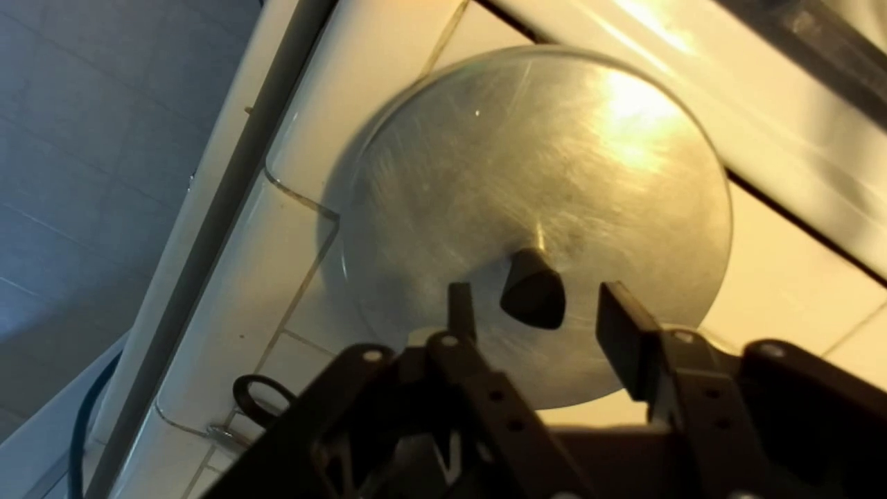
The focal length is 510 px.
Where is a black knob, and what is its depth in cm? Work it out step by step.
Location: (533, 294)
Edge pixels: (528, 324), (544, 260)
Size in pixels = √((544 − 528)² + (324 − 260)²) = 66 px
Physical size ≈ 2.3 cm
Depth = focal length × physical size / size in pixels = 510 × 2.3 / 66 = 17.8 cm
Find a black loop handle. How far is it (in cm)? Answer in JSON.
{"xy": [242, 397], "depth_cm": 22.1}
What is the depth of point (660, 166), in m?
0.182
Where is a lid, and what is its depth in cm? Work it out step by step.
Location: (554, 173)
Edge pixels: (371, 142), (713, 300)
Size in pixels = √((713 − 371)² + (300 − 142)²) = 377 px
Physical size ≈ 14.8 cm
Depth = focal length × physical size / size in pixels = 510 × 14.8 / 377 = 20.0 cm
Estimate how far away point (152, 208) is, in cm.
129.5
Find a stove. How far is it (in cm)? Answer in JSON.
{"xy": [775, 155], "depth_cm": 20.7}
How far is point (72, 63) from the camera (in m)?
1.161
